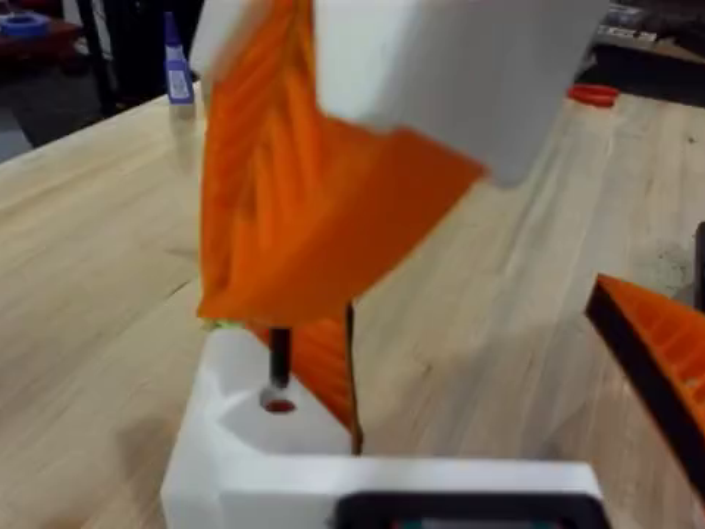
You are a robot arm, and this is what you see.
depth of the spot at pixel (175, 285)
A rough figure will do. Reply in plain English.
In camera coordinates, the spot at pixel (175, 285) has a depth of 17 in.
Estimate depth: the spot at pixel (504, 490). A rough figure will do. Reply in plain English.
Along the camera's viewing axis, the spot at pixel (504, 490) is 3 in out.
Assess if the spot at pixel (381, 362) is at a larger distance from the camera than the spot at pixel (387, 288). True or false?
False
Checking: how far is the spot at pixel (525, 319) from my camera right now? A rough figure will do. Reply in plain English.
The z-distance from the camera to the spot at pixel (525, 319) is 17 in.
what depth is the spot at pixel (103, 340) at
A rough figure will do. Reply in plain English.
In camera coordinates, the spot at pixel (103, 340) has a depth of 15 in.
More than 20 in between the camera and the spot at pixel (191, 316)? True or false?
False
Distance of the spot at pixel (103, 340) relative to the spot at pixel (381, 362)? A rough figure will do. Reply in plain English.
Taking depth into account, the spot at pixel (381, 362) and the spot at pixel (103, 340) are 8 in apart.
